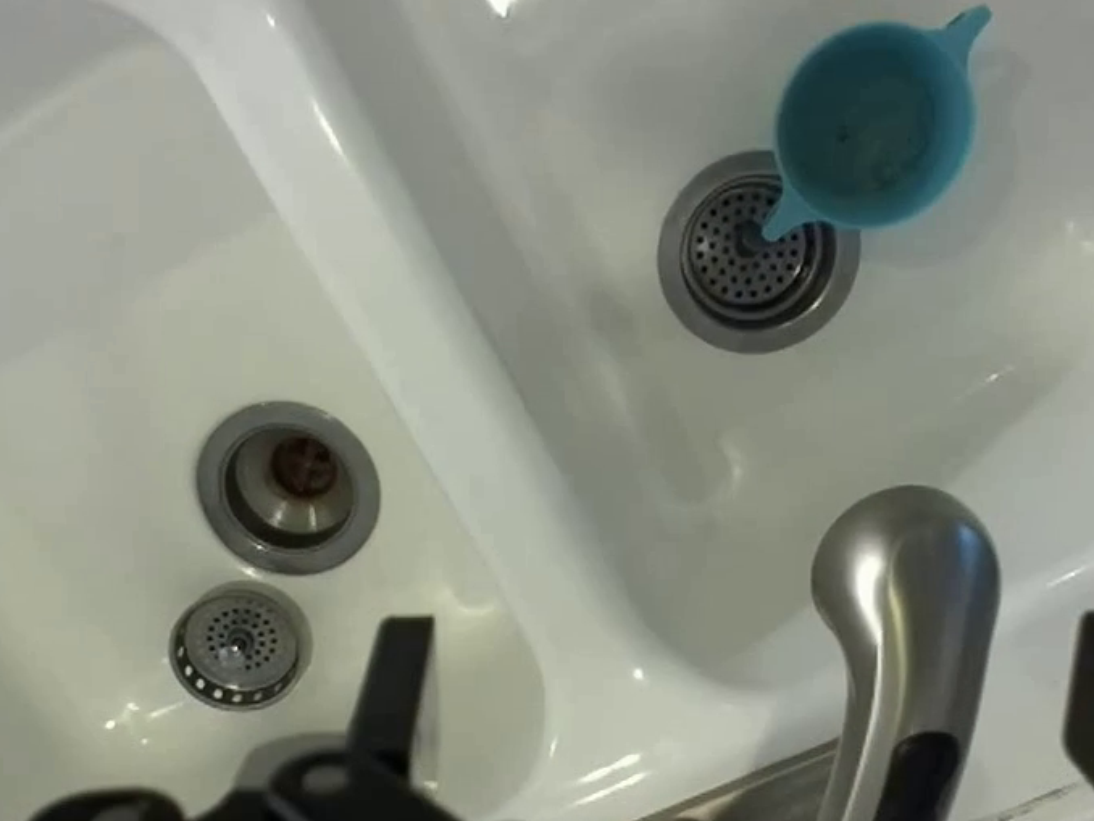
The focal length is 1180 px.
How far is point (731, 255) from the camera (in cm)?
67.3
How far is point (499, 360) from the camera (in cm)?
52.8
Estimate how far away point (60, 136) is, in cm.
64.4
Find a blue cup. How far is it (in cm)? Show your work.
Location: (873, 110)
Edge pixels: (864, 228), (888, 23)
Size in pixels = √((888 - 864)² + (228 - 23)²) = 206 px
Real size ≈ 9.8 cm
Distance from the camera = focal length × real size / size in pixels = 1180 × 9.8 / 206 = 56.1 cm
